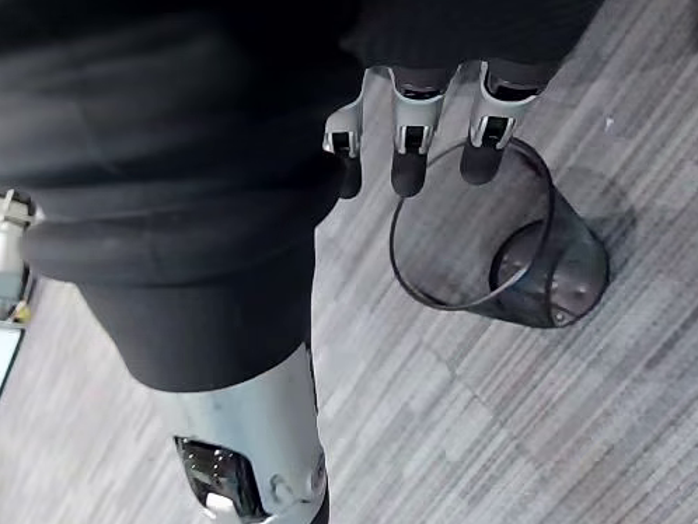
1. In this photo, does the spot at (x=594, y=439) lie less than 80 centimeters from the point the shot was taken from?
Yes.
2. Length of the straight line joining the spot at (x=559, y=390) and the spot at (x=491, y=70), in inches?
23.3 inches.
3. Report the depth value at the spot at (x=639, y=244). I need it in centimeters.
59.3 centimeters.
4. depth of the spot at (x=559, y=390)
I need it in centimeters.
61.6 centimeters.
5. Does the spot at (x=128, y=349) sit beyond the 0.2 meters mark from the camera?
No.
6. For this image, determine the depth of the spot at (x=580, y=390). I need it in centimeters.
59.6 centimeters.
